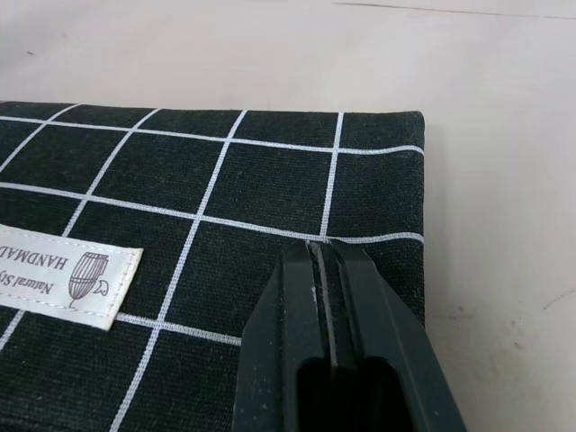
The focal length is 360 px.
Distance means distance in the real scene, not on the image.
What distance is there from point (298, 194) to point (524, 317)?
2.87 inches

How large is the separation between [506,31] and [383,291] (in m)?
0.168

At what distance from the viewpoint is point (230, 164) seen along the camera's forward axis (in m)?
0.124

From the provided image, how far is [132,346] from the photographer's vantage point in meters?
0.091

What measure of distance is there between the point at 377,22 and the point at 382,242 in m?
0.146

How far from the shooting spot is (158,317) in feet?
0.310

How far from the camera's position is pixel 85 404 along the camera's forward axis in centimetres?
8.3

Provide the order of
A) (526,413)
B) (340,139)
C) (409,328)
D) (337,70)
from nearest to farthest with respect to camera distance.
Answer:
(409,328) < (526,413) < (340,139) < (337,70)

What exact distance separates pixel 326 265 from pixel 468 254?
55 millimetres

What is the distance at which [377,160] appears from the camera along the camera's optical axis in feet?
0.387

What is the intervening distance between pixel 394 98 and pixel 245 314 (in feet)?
0.367

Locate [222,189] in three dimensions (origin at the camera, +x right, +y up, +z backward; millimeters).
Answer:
(-20, 9, -118)

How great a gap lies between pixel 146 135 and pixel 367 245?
93 mm

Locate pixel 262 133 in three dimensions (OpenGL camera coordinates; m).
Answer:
(-0.008, 0.031, -0.131)

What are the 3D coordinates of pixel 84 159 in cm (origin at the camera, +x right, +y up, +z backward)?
(-7.5, 2.1, -13.2)

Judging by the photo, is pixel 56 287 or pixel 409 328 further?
pixel 56 287

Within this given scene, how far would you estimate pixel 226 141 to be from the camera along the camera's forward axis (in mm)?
130

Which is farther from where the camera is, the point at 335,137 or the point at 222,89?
the point at 222,89

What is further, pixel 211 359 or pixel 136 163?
pixel 136 163

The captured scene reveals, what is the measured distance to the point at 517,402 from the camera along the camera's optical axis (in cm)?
8.7

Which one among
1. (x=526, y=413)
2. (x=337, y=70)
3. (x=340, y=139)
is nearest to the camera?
(x=526, y=413)

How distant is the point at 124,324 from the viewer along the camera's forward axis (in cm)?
9.4

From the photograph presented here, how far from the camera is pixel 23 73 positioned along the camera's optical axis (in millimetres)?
209
